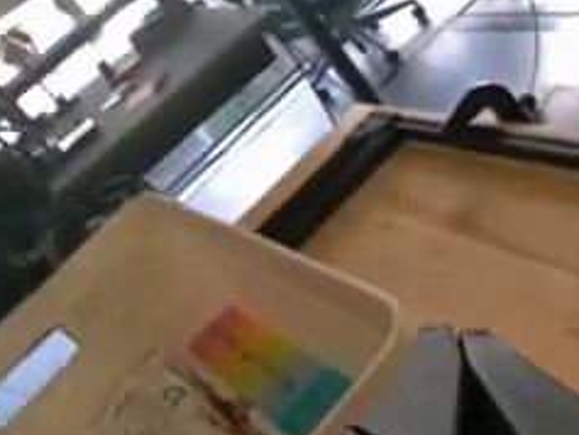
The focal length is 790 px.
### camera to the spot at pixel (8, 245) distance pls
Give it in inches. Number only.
25.2

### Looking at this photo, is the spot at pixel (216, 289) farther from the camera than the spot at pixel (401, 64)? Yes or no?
no

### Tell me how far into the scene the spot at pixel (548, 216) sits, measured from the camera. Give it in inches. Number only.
25.1

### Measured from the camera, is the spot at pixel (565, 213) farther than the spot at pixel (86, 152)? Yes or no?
no

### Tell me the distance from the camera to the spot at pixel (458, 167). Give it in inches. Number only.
31.1

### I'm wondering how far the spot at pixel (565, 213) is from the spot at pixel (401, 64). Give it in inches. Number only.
121.1

